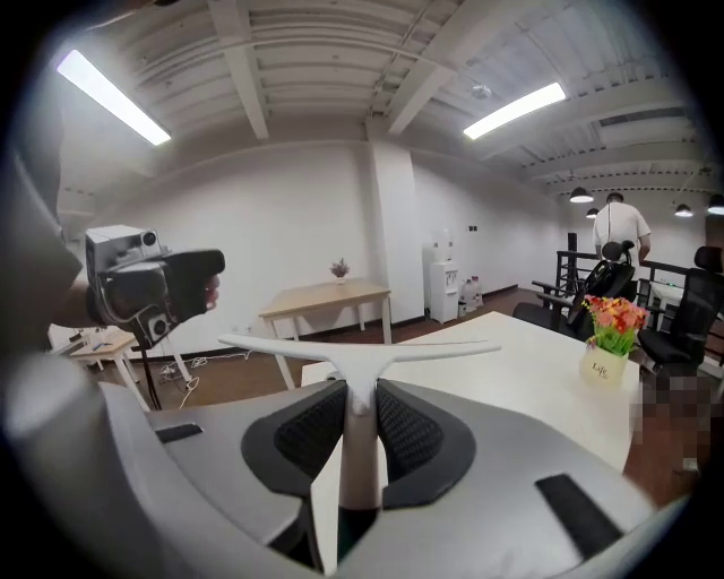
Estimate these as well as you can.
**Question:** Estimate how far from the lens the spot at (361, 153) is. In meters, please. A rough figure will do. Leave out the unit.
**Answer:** 1.89

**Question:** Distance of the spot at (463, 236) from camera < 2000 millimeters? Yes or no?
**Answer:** no

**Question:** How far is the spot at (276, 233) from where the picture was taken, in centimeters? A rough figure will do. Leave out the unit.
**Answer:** 185

